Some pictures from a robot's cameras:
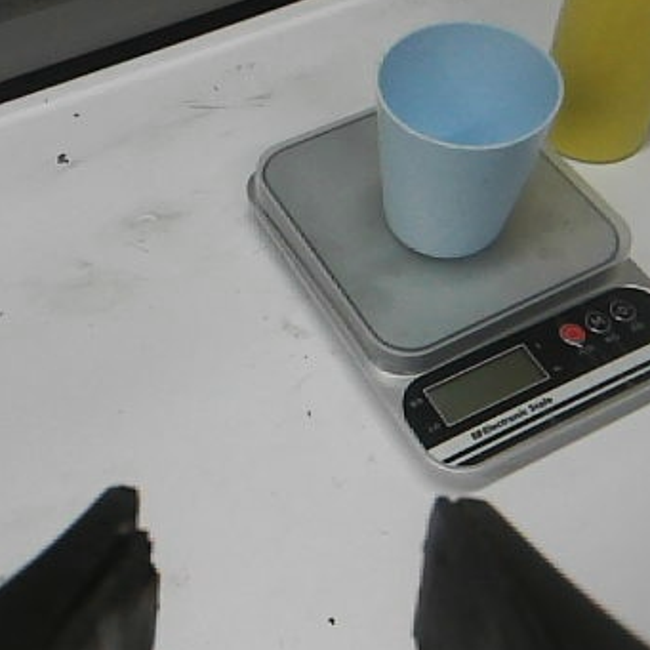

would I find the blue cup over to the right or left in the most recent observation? right
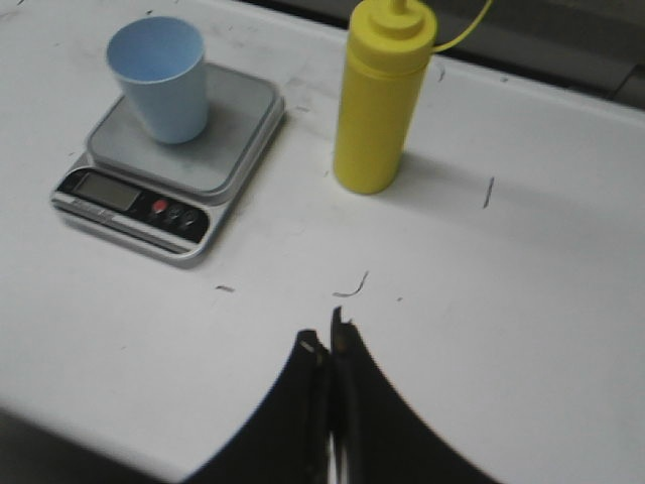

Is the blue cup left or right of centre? left
